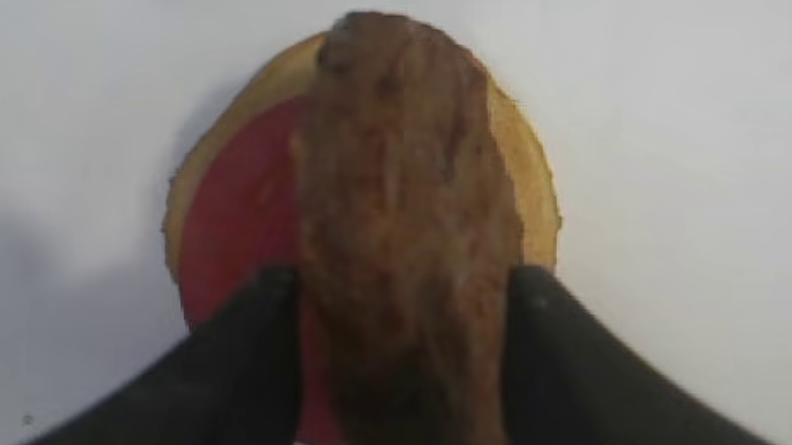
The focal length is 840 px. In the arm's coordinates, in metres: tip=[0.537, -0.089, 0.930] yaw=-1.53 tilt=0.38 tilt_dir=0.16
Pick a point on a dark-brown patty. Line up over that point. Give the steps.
Dark-brown patty: pixel (408, 270)
Spot straight below the gripper: (405, 328)
Offset right in the image ≈ 0.001 m
Offset up in the image ≈ 0.010 m
Image right, in the arm's axes = (cos(yaw), sin(yaw)) = (cos(-1.53), sin(-1.53)) = (0.041, -0.999)
Image up, in the arm's axes = (-sin(yaw), cos(yaw)) = (0.999, 0.041)
Move = offset right · image right + offset up · image up = 0.001 · (0.041, -0.999) + 0.010 · (0.999, 0.041) = (0.010, -0.001) m
New position = tip + move = (0.537, -0.089) + (0.010, -0.001) = (0.547, -0.090) m
Distance to move = √(0.010² + (-0.001)²) = 0.010 m
Lined up before the move (within 0.02 m)? 0.010 < 0.02, so yes
